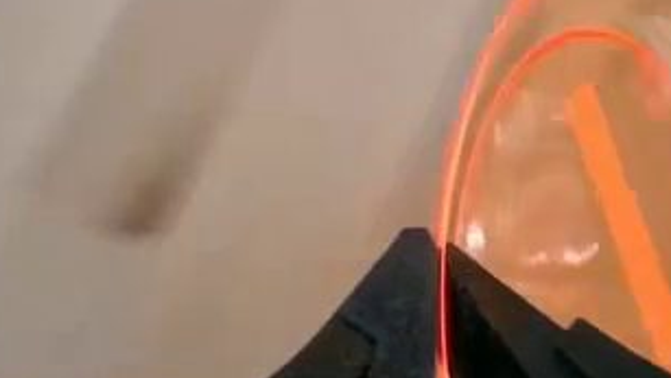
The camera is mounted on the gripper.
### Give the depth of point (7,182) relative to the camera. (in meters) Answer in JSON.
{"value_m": 0.230}

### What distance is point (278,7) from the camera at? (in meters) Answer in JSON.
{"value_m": 0.250}

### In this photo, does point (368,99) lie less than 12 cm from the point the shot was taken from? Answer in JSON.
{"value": false}

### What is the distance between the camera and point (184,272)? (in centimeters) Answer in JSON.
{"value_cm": 23.2}

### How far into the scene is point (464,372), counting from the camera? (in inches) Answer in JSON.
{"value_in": 3.4}

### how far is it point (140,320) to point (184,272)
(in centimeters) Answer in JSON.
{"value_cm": 2.0}

